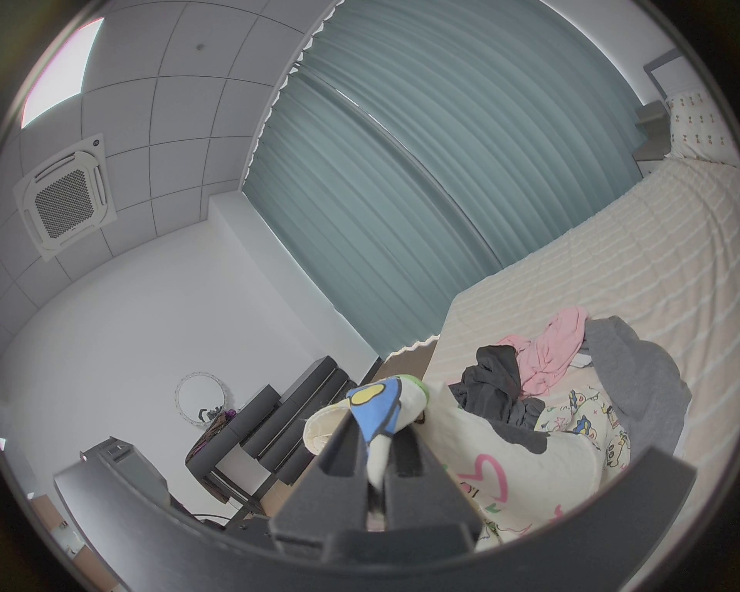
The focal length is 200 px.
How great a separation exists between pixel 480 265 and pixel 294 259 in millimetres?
1958

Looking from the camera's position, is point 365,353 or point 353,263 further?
point 365,353

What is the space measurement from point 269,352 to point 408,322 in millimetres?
1509

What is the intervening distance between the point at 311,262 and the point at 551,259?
82.36 inches

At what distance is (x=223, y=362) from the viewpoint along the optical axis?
5.429 ft

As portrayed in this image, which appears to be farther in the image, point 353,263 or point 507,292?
point 353,263

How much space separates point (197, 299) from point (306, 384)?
4.852 feet

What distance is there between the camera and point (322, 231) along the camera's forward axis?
189.9 centimetres

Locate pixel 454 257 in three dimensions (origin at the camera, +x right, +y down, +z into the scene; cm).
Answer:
(63.5, -29.1, 142.0)

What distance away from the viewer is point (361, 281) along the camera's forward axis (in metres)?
1.97

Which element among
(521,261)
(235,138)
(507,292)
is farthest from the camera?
(235,138)

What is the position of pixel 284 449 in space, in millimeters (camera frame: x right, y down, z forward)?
(-714, 1280, 1333)

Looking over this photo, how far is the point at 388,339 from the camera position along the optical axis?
2.19 metres

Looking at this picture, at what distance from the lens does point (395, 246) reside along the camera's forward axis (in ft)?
5.34

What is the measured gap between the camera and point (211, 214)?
200.0 cm

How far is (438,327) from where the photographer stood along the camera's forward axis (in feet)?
5.97

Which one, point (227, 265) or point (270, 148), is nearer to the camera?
point (270, 148)

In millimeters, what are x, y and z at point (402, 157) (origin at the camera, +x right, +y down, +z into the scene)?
(231, -984, 1241)

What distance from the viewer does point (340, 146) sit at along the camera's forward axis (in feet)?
4.55

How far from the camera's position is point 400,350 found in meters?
2.19

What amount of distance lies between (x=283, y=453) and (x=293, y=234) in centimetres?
214.7

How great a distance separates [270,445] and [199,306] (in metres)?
1.54

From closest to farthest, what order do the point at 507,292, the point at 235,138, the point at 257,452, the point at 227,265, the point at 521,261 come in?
the point at 507,292 → the point at 521,261 → the point at 257,452 → the point at 235,138 → the point at 227,265
